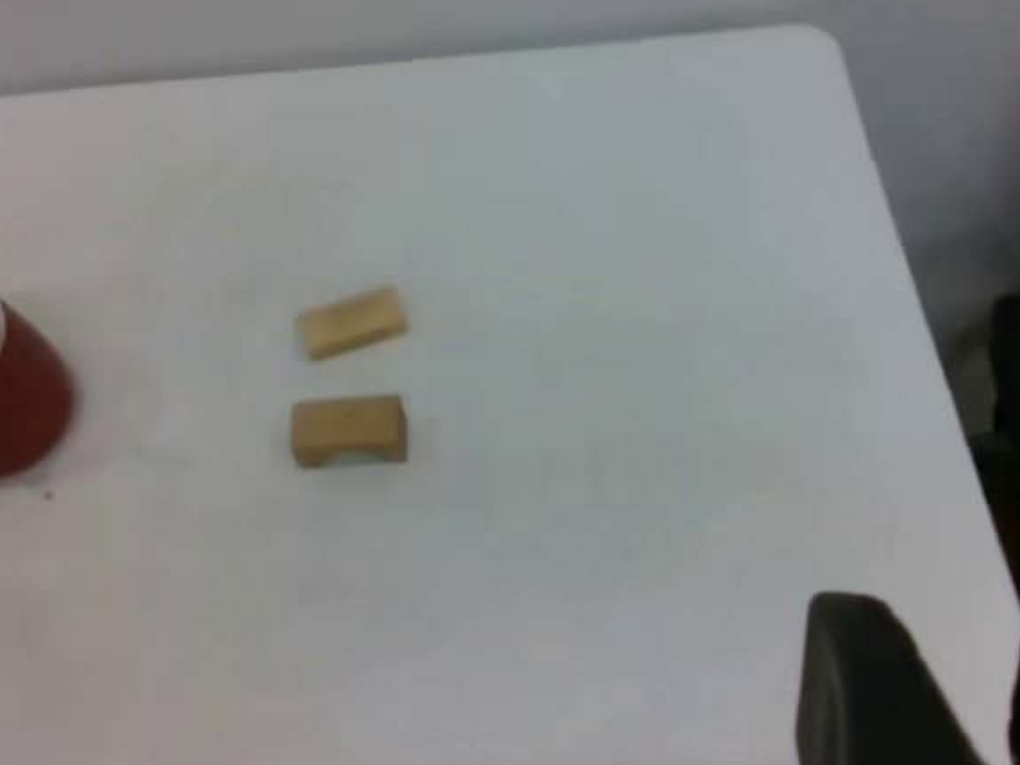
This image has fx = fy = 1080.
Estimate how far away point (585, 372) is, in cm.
65.3
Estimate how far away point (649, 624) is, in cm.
57.0
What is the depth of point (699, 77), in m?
0.779
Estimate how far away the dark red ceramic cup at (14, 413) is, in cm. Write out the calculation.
Physical span ≈ 9.6 cm
Endpoints: (14, 310), (14, 472)
Span in pixels = 472 - 310 = 162 px
Distance = focal length × physical span / span in pixels = 1080 × 9.6 / 162 = 64.0 cm
